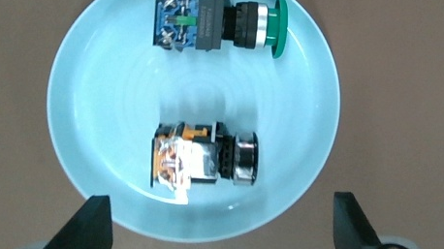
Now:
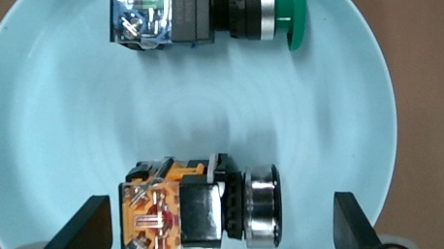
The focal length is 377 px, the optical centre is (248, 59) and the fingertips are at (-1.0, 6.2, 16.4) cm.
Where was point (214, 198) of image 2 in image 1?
[214, 152]
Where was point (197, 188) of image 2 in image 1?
[204, 145]
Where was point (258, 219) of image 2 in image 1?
[242, 167]
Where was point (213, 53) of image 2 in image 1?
[219, 53]
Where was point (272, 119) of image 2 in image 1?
[255, 101]
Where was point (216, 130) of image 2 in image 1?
[216, 105]
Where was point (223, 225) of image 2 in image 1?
[219, 169]
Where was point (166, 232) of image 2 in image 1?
[181, 171]
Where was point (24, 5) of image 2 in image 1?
[89, 11]
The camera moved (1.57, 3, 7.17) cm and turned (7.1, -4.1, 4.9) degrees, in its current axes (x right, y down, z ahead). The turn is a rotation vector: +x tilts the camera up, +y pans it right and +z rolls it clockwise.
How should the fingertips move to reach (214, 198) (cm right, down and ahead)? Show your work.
In image 1: (214, 152)
Lens distortion: small
With the camera's turn undone = (214, 152) rotated by (-7.1, 4.1, -4.9) degrees = (251, 205)
Parallax in x = 251 - 214 = 37 px
Pixels from centre = 251 - 248 = 3 px
Depth = (focal length × move right - pixels from centre × move ahead) / parallax = (377 × 1.57 - 3 × 7.17) / 37 = (591.89 - 21.51) / 37 = 570.38 / 37 = 15.4 cm
Right of the camera = (x - centre x) × depth / focal length = (214 - 248) × 15.4 / 377 = -1.4 cm
Down from the camera = (y - centre y) × depth / focal length = (198 - 59) × 15.4 / 377 = 5.7 cm
From the fingertips = (right, down, depth) - fingertips = (-1.4, 5.7, 15.4) - (-1.0, 6.2, 16.4) = (-0.4, -0.5, -1.0) cm
Between the fingers? yes
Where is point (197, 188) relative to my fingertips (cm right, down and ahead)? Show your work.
In image 1: (204, 145)
Lens distortion: small
With the camera's turn undone = (204, 145) rotated by (-7.1, 4.1, -4.9) degrees = (240, 198)
Parallax in x = 240 - 197 = 43 px
Pixels from centre = 240 - 248 = -8 px
Depth = (focal length × move right - pixels from centre × move ahead) / parallax = (377 × 1.57 - (-8) × 7.17) / 43 = (591.89 - (-57.36)) / 43 = 649.25 / 43 = 15.1 cm
Right of the camera = (x - centre x) × depth / focal length = (197 - 248) × 15.1 / 377 = -2.0 cm
Down from the camera = (y - centre y) × depth / focal length = (188 - 59) × 15.1 / 377 = 5.2 cm
From the fingertips = (right, down, depth) - fingertips = (-2.0, 5.2, 15.1) - (-1.0, 6.2, 16.4) = (-1.0, -1.0, -1.3) cm
Between the fingers? maybe
